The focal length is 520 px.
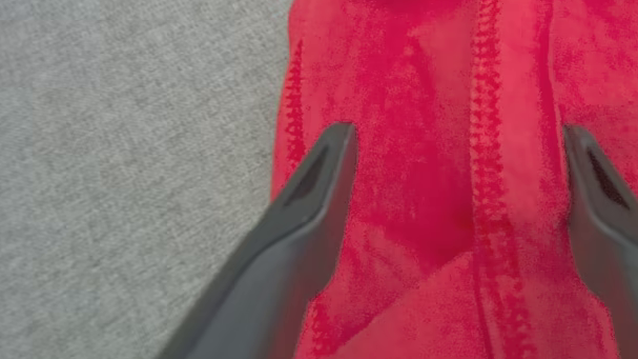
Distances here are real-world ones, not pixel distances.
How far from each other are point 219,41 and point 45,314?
8.4 cm

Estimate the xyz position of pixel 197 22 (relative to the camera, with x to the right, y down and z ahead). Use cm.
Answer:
(-3.8, -4.9, 16.7)

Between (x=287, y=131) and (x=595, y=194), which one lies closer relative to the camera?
(x=595, y=194)

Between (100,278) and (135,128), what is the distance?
4.1cm

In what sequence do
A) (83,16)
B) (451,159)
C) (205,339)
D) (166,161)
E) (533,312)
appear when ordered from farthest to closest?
(83,16) > (166,161) > (451,159) > (533,312) > (205,339)

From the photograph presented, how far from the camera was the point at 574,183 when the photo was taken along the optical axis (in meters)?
0.084

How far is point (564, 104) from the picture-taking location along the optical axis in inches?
3.92

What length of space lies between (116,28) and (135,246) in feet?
0.237

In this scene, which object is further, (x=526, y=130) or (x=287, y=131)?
(x=287, y=131)

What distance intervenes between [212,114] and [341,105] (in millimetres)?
41

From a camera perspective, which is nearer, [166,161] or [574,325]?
[574,325]

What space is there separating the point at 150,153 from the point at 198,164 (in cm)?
1.4

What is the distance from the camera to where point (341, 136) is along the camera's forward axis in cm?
9.8

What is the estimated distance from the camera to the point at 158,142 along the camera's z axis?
0.153 meters

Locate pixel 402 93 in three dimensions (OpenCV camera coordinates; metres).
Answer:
(0.021, -0.022, 0.130)

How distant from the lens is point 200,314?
71 mm

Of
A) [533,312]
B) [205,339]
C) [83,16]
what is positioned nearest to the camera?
[205,339]

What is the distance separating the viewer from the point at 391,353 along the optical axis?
0.351 feet

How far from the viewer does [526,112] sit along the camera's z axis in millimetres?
96

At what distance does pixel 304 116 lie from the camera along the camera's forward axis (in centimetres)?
12.9

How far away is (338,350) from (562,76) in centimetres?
7.4

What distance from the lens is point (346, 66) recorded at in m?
0.130

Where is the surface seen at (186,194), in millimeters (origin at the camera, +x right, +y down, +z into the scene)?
(-33, 3, 146)
